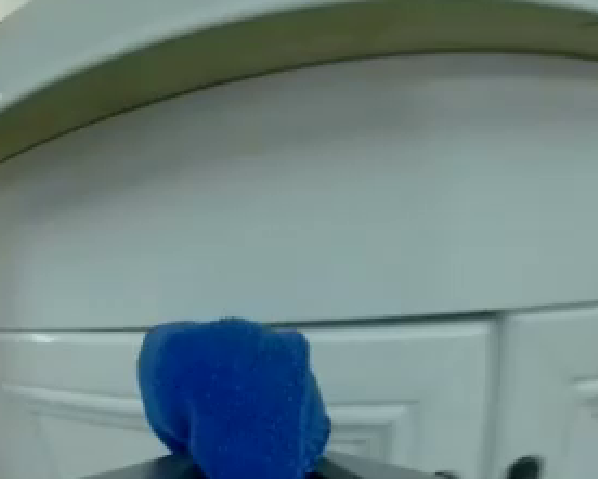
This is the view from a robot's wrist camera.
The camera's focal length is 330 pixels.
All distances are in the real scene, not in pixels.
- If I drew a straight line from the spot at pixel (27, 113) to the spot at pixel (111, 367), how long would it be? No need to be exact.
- About 12 cm, straight-line.
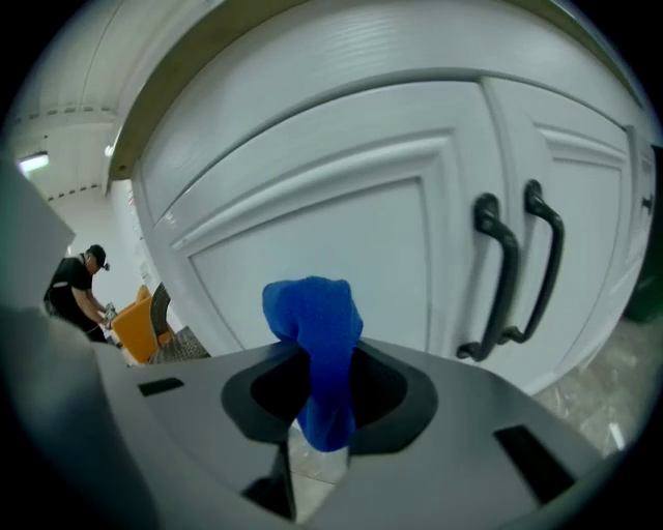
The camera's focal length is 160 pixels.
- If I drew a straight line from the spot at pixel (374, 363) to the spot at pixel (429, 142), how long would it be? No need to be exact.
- About 11 cm, straight-line.
